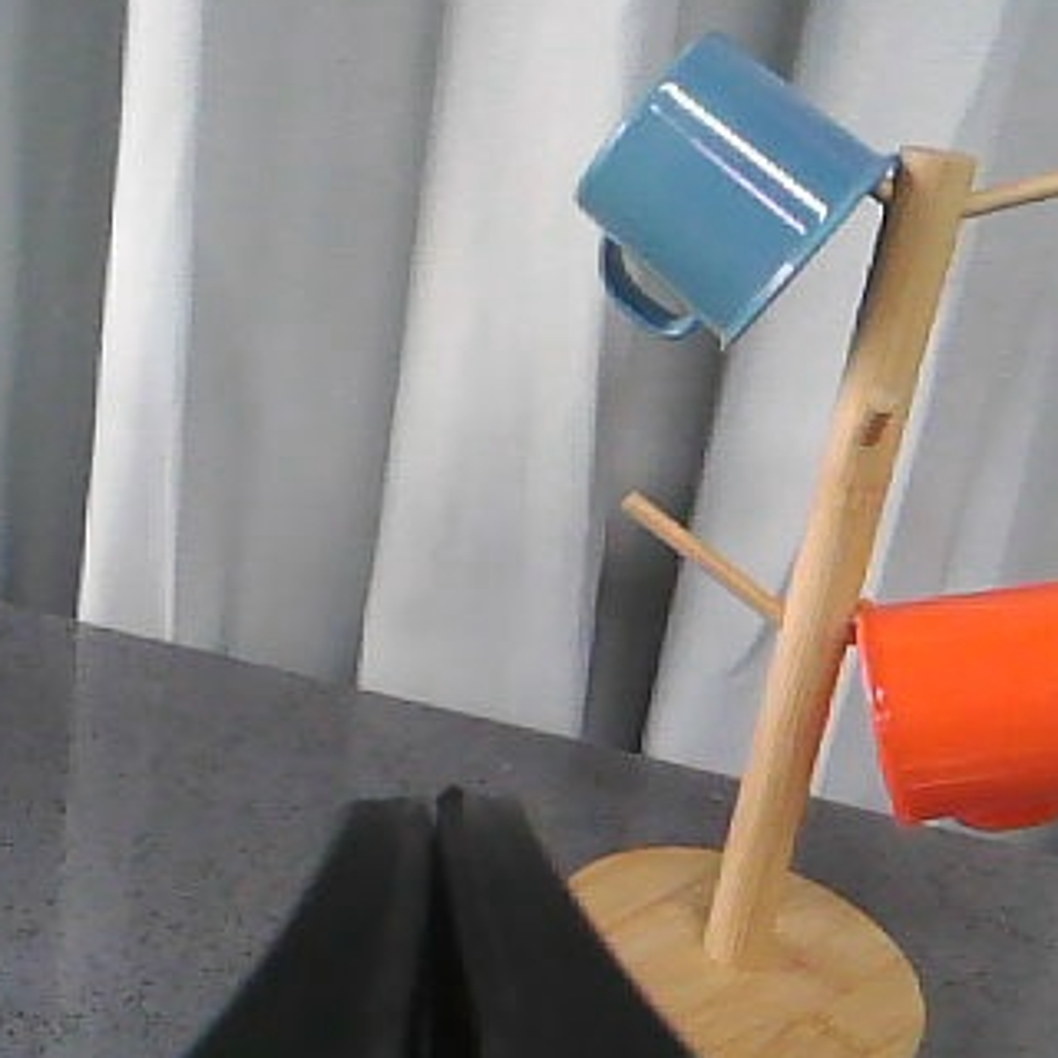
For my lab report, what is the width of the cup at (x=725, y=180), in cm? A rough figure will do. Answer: 9
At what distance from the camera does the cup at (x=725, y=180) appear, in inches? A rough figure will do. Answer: 19
